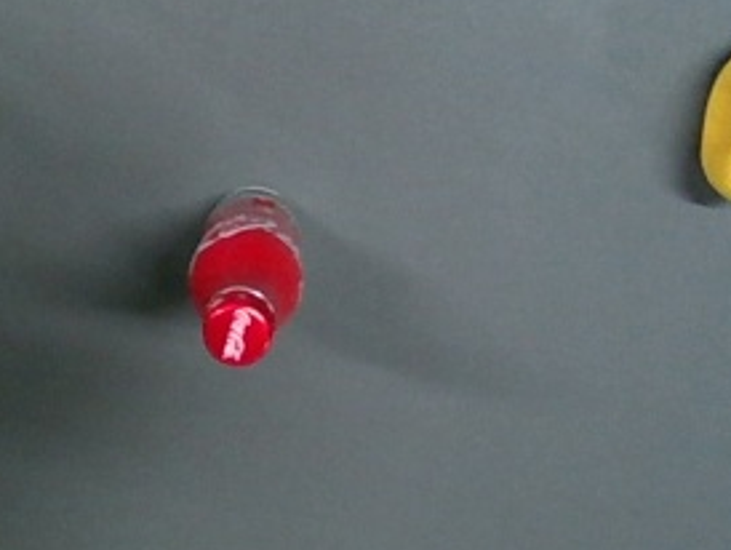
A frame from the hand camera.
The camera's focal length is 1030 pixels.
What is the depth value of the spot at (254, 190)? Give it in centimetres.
57.0 cm
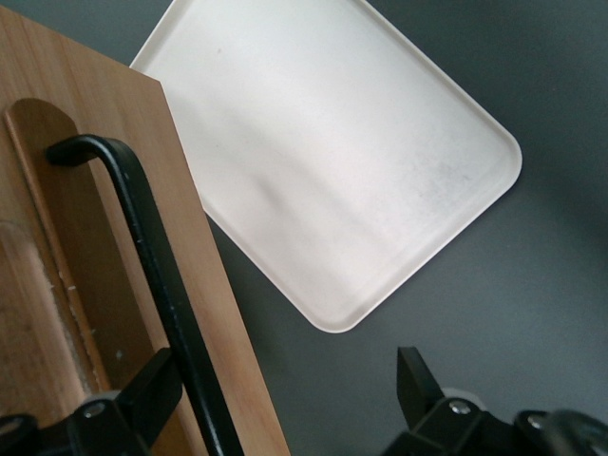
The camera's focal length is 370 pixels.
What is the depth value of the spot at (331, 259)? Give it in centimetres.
39.2 cm
